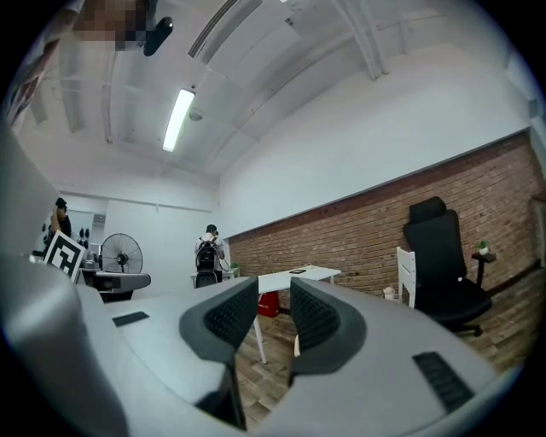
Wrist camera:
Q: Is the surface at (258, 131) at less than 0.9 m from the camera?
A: no
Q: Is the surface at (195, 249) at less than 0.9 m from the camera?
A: no
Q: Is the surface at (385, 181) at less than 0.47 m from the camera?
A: no
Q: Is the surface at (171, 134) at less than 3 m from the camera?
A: yes
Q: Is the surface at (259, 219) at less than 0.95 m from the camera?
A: no
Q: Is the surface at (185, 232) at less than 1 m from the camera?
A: no
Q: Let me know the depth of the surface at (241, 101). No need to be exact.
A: 1.6 m
